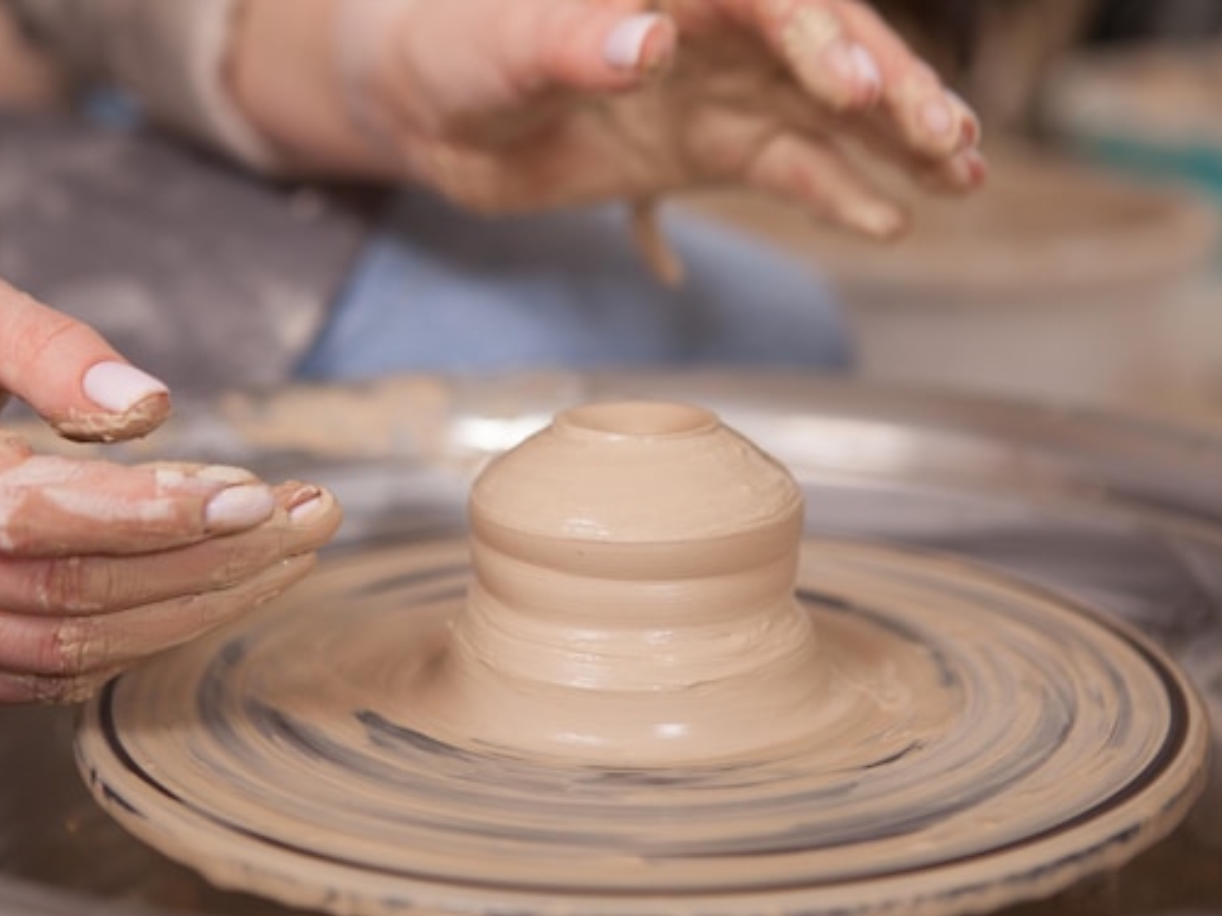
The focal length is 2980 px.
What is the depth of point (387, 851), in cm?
73.3
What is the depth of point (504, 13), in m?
0.99
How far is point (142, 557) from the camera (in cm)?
74.6
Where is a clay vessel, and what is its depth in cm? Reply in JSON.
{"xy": [635, 591], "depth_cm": 79.7}
